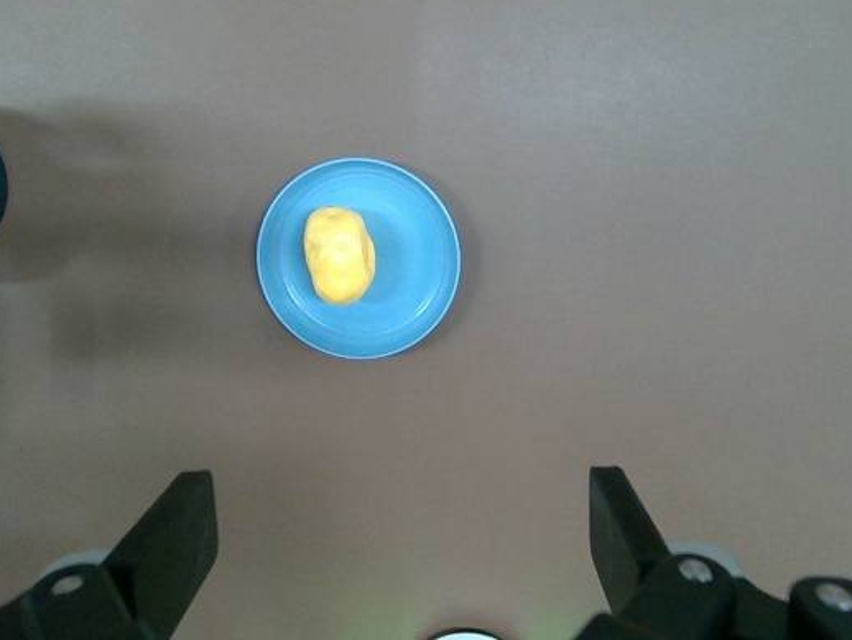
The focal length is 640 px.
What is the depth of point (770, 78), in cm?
60.2
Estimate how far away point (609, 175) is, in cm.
62.3
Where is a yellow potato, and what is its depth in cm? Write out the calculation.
Pixel: (339, 249)
Edge pixels: (339, 208), (339, 303)
Apparent size = 303 - 208 = 95 px
Real size ≈ 8.9 cm
Distance = focal length · real size / apparent size = 640 · 8.9 / 95 = 60.0 cm
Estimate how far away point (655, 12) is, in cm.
59.6
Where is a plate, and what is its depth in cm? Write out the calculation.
Pixel: (405, 303)
Edge pixels: (257, 258), (459, 258)
Apparent size = 459 - 257 = 202 px
Real size ≈ 20.0 cm
Distance = focal length · real size / apparent size = 640 · 20.0 / 202 = 63.4 cm
